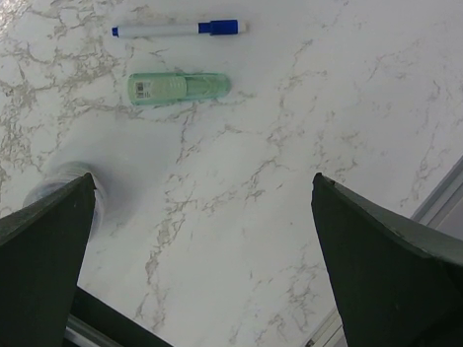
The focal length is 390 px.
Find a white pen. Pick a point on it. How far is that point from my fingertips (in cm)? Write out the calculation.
Where the fingertips would meet: at (201, 186), depth: about 14.9 cm
White pen: at (213, 28), depth: about 32.2 cm
Ahead = object depth - fingertip depth = 32.2 - 14.9 = 17.3 cm
Right of the fingertips: about 0.8 cm
Down from the fingertips: about -10.8 cm
Distance = sqrt(ahead^2 + right^2 + down^2) = sqrt(17.3^2 + 0.8^2 + (-10.8)^2) = 20.4 cm
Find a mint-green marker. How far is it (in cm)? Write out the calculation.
Position in the image: (150, 88)
Opposite edges: (128, 89), (229, 89)
Size in the image = 229 - 128 = 101 px
Real size: about 8.6 cm
Distance = focal length * real size / size in the image = 390 * 8.6 / 101 = 33.2 cm
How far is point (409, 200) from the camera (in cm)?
38.9
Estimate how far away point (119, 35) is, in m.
0.318
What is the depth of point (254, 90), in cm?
34.8
